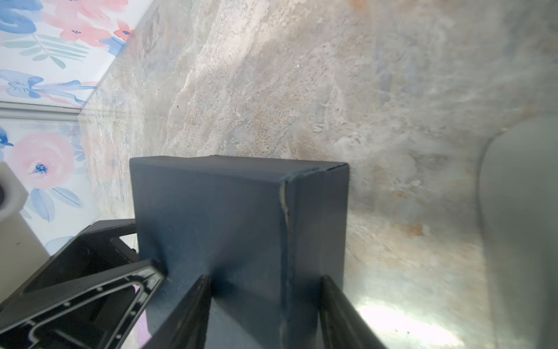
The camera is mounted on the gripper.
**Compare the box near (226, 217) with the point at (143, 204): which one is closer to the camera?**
The box near (226, 217).

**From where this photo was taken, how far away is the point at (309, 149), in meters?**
~0.134 m.

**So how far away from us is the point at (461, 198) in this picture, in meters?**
~0.090 m.

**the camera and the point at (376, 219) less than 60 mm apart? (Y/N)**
N.

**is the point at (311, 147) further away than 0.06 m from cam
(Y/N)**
Y.

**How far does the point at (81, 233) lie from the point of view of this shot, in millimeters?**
~166 mm.

